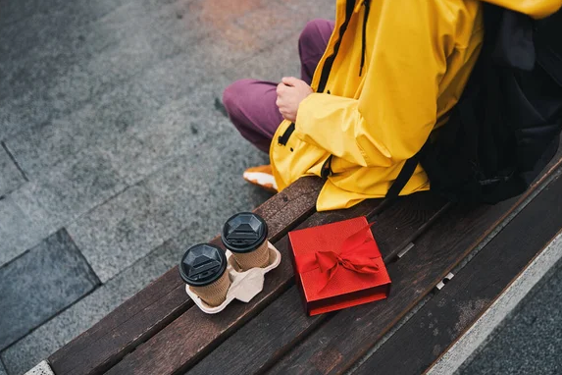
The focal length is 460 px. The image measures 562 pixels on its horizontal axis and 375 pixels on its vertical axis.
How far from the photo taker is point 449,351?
142 cm

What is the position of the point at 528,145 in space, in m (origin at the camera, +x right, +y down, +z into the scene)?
(0.68, -0.11, 1.25)

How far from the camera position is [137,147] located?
105 inches

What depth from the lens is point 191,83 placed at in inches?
116

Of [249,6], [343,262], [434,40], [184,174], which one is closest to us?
[434,40]

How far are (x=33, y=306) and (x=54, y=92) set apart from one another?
149cm

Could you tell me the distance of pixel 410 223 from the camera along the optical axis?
1543 mm

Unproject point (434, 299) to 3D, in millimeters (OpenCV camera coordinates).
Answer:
(484, 353, 1436)

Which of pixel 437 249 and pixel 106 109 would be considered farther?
pixel 106 109

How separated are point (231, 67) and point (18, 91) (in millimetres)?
1410

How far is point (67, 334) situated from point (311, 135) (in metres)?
1.46

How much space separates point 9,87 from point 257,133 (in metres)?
1.96

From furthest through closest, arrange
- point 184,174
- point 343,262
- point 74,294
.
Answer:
point 184,174 > point 74,294 > point 343,262

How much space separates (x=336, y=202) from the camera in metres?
1.57

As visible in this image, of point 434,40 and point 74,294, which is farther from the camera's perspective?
point 74,294

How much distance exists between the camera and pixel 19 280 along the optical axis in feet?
7.19

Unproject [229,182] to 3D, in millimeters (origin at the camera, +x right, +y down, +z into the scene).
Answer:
(-280, -30, 2505)

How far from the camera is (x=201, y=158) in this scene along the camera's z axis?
260 cm

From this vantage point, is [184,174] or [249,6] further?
[249,6]

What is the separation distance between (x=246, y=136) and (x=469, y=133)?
1134 mm

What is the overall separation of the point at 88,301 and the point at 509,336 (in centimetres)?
189

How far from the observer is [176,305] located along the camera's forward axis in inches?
54.7

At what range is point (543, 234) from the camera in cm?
159
